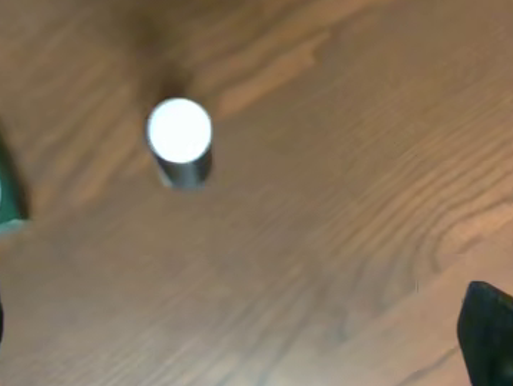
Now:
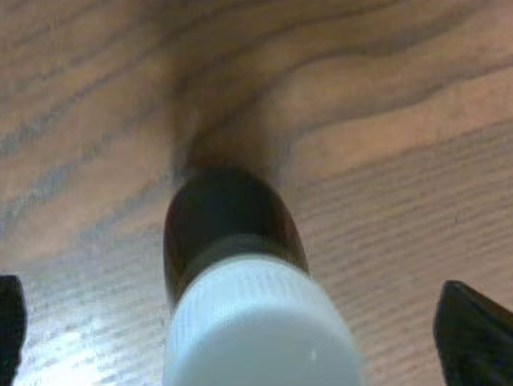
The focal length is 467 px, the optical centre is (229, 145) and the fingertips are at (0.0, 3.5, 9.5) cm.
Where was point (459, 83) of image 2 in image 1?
[279, 58]
